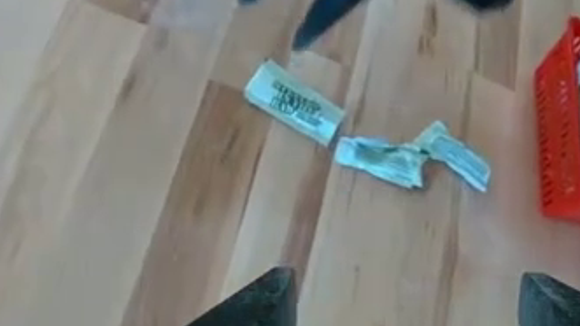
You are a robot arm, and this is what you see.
How far must you still advance to be level with the red basket at (565, 204)? Roughly is fine. Reply in plain English. -> Something like 27cm.
Tell me which way, left or right, the TCP should go for the red basket at (565, 204). Reply in plain English. -> Right, as far as I can tell.
